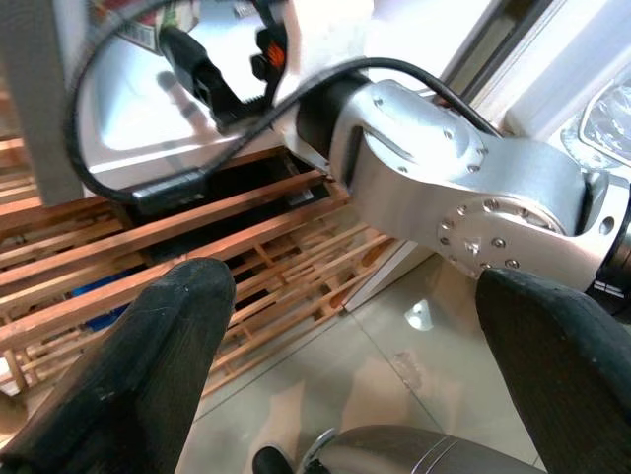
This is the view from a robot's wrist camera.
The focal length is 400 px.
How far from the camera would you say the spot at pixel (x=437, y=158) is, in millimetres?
167 mm
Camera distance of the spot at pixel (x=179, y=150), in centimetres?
24.0 cm
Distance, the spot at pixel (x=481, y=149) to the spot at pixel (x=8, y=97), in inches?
7.8 in
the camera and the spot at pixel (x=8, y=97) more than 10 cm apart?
Yes
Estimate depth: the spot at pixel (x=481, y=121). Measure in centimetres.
20.1 cm
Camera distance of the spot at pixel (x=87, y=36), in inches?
6.2 in
